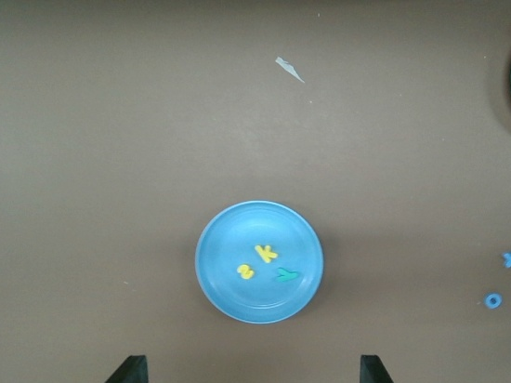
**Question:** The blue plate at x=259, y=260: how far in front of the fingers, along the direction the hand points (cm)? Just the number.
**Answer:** 41

